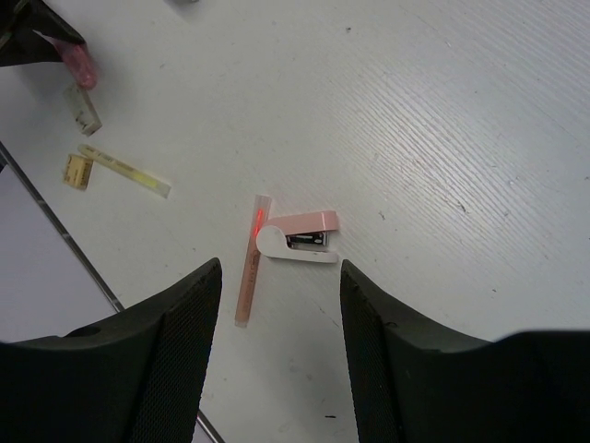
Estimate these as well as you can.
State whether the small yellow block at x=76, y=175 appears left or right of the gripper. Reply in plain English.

Pretty sure it's left.

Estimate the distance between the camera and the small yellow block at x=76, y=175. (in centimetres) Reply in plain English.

Estimated at 37.5 cm.

